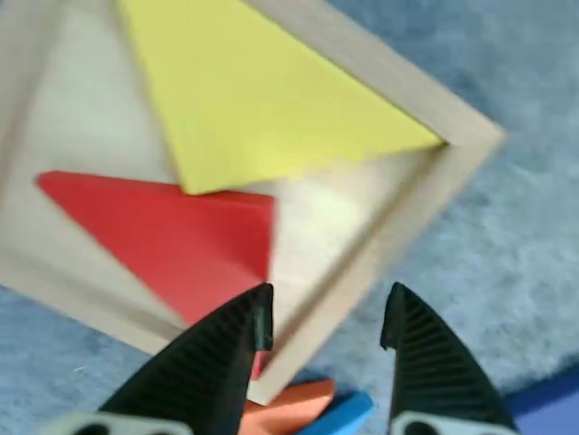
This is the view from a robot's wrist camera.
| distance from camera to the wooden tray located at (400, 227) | 11.9 cm |
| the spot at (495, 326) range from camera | 14.0 cm |
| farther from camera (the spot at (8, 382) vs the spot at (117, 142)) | The spot at (8, 382) |
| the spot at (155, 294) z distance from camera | 13.9 cm |
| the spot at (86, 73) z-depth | 11.0 cm |
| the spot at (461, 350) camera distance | 9.1 cm |
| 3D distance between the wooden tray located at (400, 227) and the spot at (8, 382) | 16.3 cm |
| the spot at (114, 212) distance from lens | 12.4 cm |
